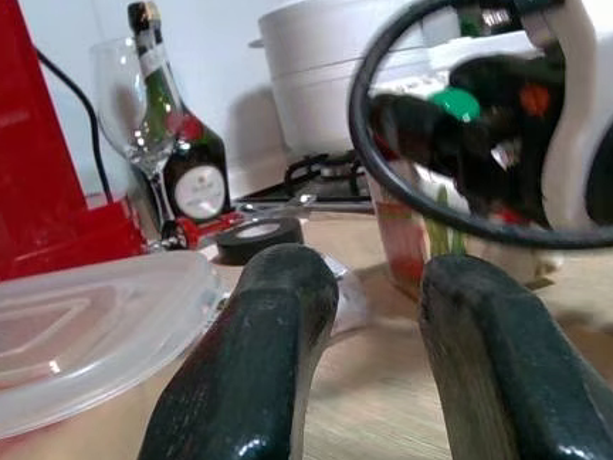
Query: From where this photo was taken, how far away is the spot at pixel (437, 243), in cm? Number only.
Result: 26.2
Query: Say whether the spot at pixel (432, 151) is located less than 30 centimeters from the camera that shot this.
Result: yep
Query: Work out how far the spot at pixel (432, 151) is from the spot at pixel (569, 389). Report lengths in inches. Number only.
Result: 6.6
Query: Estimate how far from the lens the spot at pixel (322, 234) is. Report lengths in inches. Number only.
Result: 19.2
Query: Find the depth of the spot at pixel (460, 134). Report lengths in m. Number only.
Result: 0.211
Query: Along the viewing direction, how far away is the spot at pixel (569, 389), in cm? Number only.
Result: 6.1
